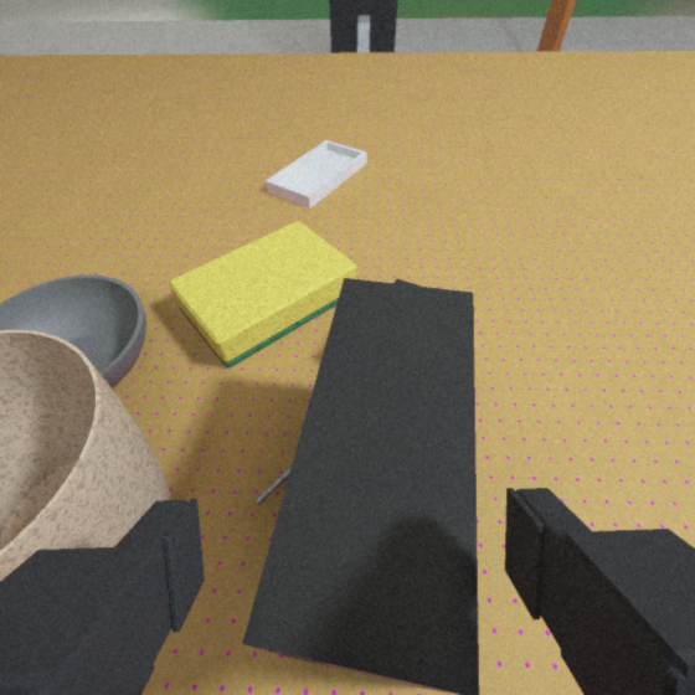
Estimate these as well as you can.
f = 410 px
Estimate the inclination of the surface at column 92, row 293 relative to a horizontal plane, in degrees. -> 68
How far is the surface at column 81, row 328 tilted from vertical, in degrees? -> 52
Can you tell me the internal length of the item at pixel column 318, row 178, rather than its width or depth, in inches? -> 3.6
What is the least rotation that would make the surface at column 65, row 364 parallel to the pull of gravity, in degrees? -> 2
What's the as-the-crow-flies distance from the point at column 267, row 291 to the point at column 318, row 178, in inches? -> 7.5
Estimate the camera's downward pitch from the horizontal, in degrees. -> 51
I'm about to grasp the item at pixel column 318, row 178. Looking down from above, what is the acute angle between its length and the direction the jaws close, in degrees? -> 55
